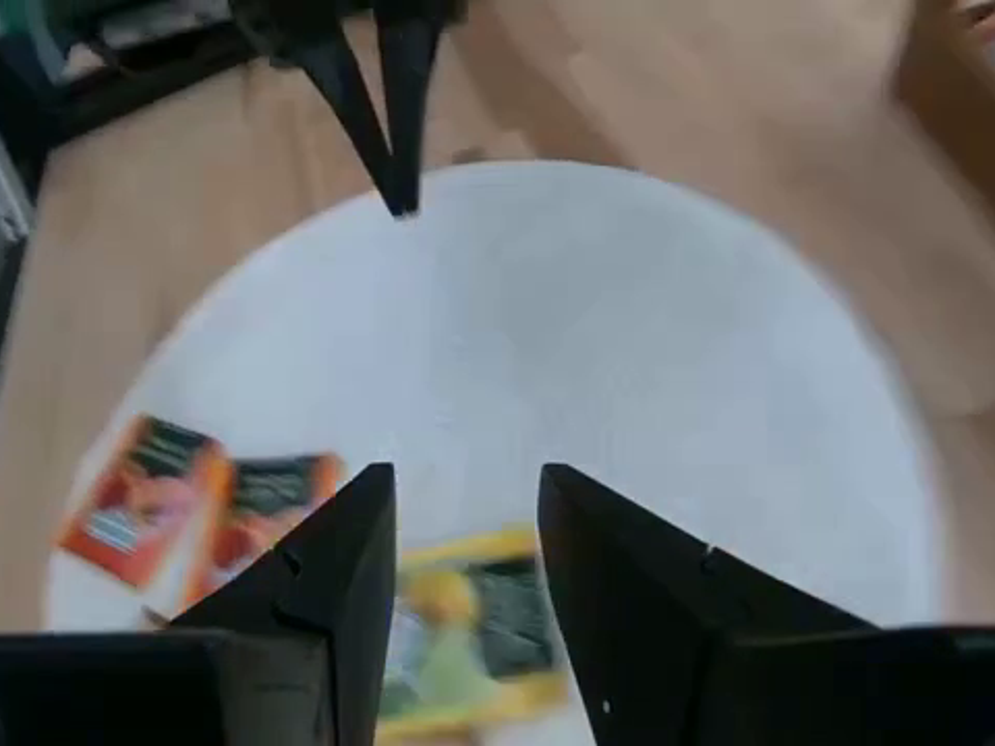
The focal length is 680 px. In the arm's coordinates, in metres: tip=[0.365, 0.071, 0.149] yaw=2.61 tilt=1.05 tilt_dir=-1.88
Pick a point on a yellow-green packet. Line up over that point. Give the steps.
Yellow-green packet: pixel (465, 612)
Where the gripper would land: (606, 686)
Gap right in the picture ≈ -0.045 m
Gap up in the picture ≈ 0.027 m
Picture right, in the arm's axes = (cos(yaw), sin(yaw)) = (cos(2.61), sin(2.61)) = (-0.862, 0.507)
Picture up, in the arm's axes = (-sin(yaw), cos(yaw)) = (-0.507, -0.862)
Move = gap right * picture right + gap up * picture up = -0.045 * (-0.862, 0.507) + 0.027 * (-0.507, -0.862) = (0.025, -0.046) m
Goal = tip + move = (0.365, 0.071) + (0.025, -0.046) = (0.390, 0.025) m
Length of the move = sqrt(0.025^2 + (-0.046)^2) = 0.052 m
Lined up before the move (within 0.02 m)? 0.052 >= 0.02, so no
